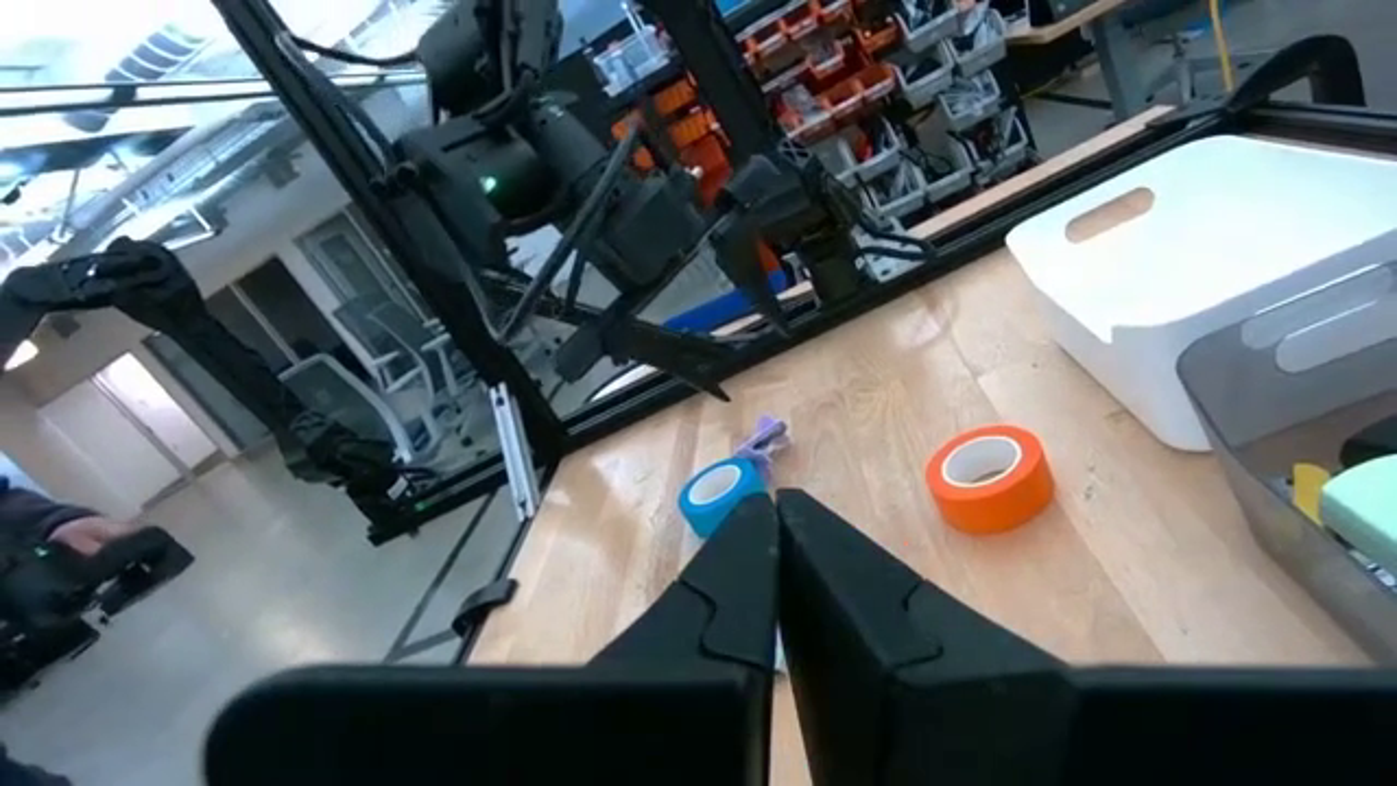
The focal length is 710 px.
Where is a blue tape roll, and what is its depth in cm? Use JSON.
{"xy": [725, 481], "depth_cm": 50.4}
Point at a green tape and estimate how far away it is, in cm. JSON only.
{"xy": [1360, 492], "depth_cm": 21.8}
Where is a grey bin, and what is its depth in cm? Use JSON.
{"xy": [1282, 407], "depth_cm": 29.2}
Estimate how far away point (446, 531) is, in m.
3.252
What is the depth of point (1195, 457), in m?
0.339
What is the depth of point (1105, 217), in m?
0.463
